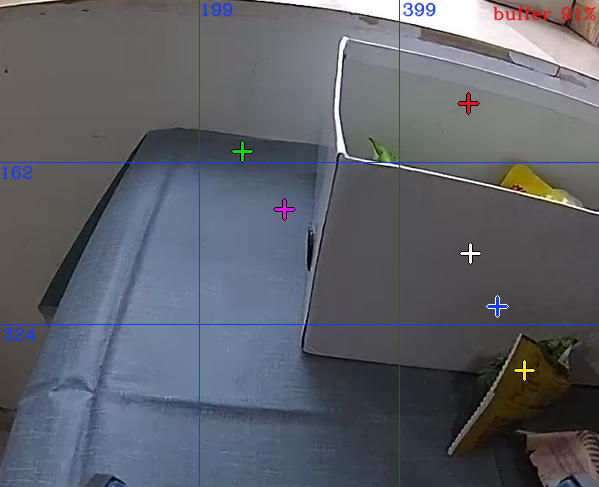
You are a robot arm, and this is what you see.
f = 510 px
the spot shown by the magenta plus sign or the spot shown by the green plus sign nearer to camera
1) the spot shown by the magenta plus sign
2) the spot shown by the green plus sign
1
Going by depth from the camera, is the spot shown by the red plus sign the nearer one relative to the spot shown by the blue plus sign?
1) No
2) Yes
1
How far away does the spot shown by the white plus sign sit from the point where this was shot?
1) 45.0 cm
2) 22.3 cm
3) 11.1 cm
2
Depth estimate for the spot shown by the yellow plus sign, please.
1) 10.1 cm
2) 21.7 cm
2
